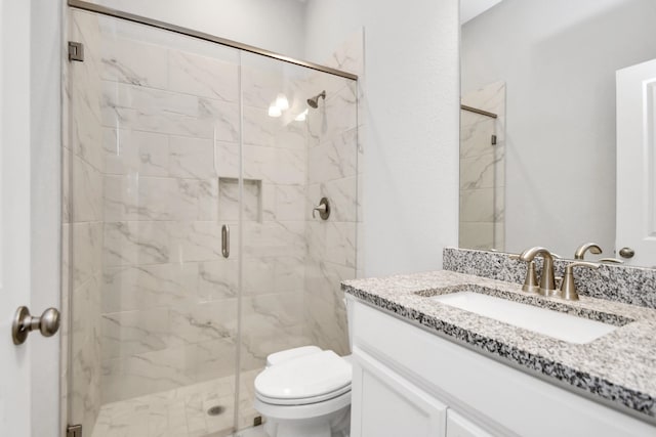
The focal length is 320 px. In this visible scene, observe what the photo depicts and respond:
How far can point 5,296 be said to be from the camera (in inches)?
19.9

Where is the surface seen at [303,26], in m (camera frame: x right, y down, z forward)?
(-0.20, -1.57, 2.63)

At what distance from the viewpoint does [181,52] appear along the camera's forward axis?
179 cm

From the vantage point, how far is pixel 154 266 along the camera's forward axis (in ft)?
5.97

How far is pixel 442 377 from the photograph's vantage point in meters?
0.68

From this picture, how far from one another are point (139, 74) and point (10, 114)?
1.45 metres

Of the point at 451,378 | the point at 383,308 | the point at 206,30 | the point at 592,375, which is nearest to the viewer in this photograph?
the point at 592,375

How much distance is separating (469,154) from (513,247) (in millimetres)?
404

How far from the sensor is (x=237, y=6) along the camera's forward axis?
238 centimetres

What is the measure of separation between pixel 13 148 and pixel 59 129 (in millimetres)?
879

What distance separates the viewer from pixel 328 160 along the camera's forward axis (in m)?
2.01

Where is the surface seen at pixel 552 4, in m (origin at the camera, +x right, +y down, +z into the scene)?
(0.71, -0.68, 1.02)

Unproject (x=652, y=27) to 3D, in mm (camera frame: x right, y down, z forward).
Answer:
(828, -489, 822)

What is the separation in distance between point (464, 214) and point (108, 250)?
1.76 meters

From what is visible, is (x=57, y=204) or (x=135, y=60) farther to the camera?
(x=135, y=60)

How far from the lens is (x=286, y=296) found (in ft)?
6.74

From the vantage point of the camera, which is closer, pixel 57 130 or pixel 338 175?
pixel 57 130

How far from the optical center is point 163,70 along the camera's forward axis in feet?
5.88

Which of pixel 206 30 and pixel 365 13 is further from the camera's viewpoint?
pixel 206 30

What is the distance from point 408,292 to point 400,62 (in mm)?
1161

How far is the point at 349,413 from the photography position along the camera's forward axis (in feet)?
4.59

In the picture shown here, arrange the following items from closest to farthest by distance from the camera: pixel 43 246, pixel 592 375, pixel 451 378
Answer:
pixel 592 375
pixel 451 378
pixel 43 246

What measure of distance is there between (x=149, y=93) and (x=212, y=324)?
1353 mm
